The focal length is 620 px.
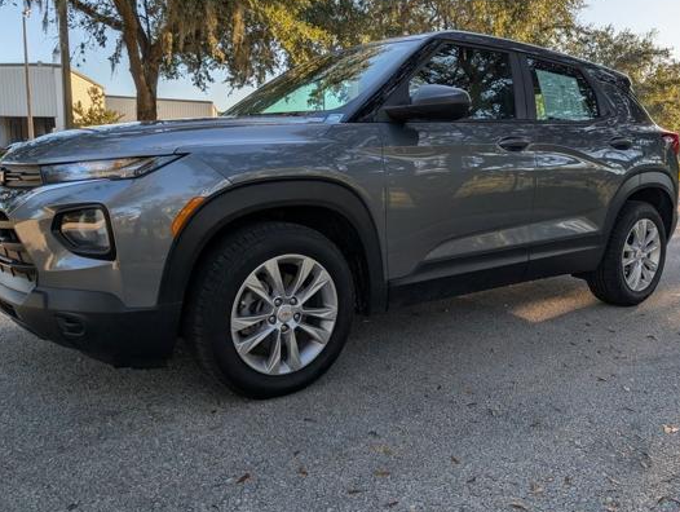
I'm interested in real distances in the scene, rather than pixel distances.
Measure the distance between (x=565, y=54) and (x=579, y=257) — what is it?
1.50m

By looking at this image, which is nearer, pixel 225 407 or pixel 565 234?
pixel 225 407

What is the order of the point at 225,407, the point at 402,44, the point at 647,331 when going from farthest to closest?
the point at 647,331 > the point at 402,44 > the point at 225,407

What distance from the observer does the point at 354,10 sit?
56.2 feet

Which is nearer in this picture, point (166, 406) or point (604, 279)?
point (166, 406)

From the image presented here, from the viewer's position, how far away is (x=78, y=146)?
2740 mm

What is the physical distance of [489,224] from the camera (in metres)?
3.77

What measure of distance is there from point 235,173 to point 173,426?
1.20 meters

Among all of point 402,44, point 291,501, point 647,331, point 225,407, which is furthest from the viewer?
point 647,331

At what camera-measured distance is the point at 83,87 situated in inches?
1925

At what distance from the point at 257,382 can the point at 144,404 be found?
23.4 inches

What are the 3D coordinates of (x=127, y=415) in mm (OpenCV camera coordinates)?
(-1019, 765, 2980)

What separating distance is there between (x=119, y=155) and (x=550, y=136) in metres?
2.75

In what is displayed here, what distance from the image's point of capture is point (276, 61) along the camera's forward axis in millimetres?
13583

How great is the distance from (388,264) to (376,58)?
1.26 meters

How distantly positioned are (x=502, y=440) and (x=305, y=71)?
2.71 metres

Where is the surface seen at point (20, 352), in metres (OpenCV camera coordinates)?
(-1.96, 0.59, 3.82)

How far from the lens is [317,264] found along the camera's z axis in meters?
3.12

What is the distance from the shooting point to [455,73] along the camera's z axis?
3778mm

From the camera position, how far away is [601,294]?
16.1 feet

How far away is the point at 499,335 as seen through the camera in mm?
4254

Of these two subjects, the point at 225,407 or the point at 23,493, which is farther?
the point at 225,407

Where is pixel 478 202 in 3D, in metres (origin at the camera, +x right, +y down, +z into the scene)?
(0.83, -0.32, 3.68)
